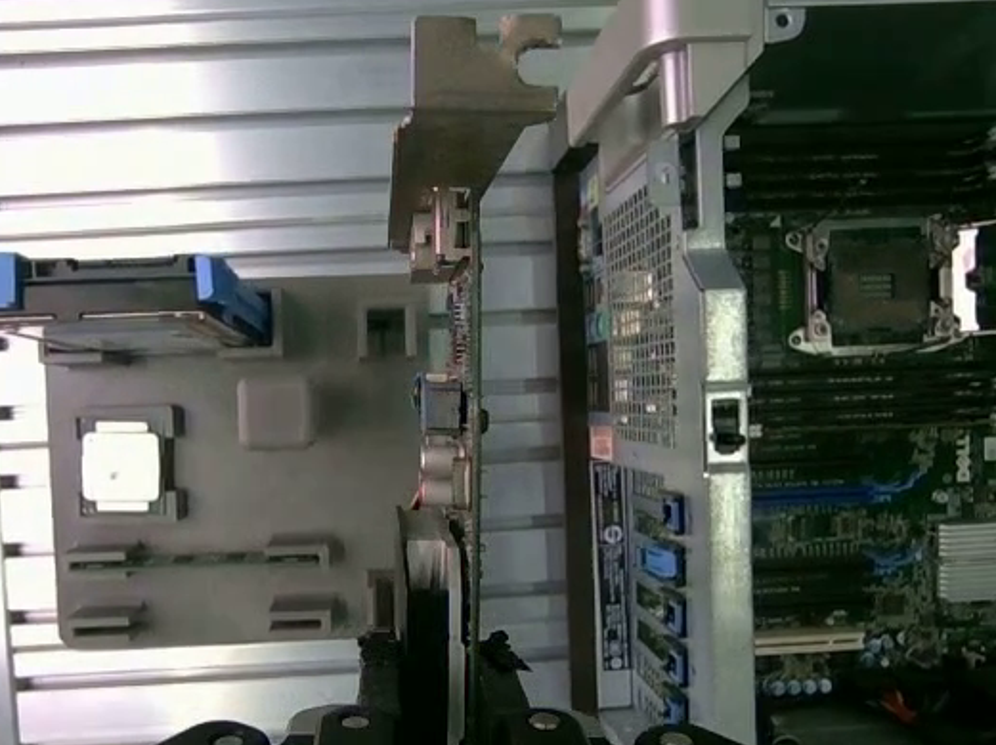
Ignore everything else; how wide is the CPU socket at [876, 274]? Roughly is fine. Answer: 3 in
